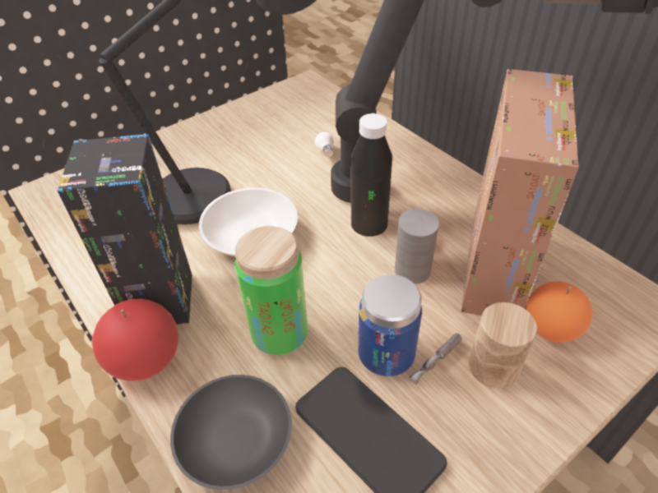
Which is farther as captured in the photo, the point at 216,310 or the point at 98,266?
the point at 216,310

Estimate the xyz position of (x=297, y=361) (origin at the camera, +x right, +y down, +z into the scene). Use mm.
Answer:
(-33, 121, 575)

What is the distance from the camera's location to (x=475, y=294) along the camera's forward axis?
58.6 centimetres

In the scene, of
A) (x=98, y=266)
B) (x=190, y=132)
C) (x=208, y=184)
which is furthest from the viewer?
(x=190, y=132)

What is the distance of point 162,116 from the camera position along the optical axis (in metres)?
0.99

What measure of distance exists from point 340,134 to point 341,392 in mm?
311

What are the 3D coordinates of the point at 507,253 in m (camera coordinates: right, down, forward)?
(0.175, 0.007, 0.533)

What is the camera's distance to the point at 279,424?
1.681 ft

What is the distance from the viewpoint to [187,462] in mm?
487

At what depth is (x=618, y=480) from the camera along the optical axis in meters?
1.19

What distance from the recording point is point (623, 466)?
3.979 feet

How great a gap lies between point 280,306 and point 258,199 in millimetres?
249

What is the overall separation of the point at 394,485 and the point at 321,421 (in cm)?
8.8

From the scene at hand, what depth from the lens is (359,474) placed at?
48.4 cm

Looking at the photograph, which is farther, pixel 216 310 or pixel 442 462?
pixel 216 310

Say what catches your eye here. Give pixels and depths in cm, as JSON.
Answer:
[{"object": "bowl", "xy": [230, 432], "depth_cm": 51.7}, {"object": "box", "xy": [127, 222], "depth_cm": 49.6}]

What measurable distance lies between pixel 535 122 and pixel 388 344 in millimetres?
243

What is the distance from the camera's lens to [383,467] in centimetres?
48.6
